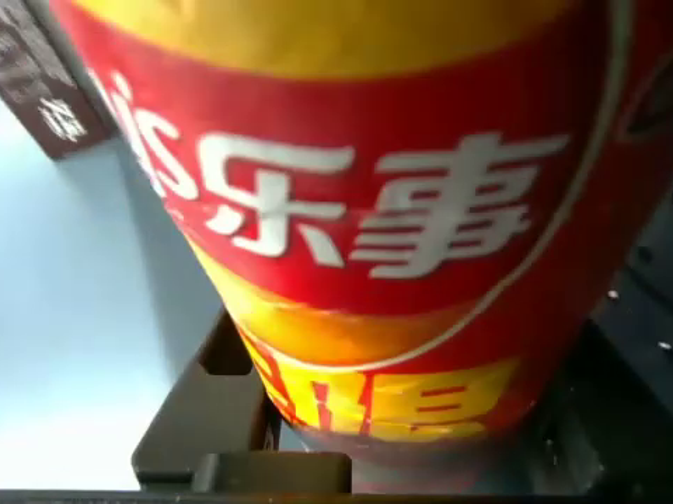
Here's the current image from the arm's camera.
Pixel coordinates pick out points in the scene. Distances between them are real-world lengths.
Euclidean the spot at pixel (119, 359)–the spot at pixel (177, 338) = 3.0 cm.
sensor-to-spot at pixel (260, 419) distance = 8.3 cm.
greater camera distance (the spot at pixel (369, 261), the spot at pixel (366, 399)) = The spot at pixel (366, 399).
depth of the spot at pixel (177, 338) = 24.2 cm.
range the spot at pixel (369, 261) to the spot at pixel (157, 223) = 26.8 cm.
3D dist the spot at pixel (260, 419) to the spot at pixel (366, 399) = 2.3 cm.
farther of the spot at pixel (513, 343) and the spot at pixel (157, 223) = The spot at pixel (157, 223).
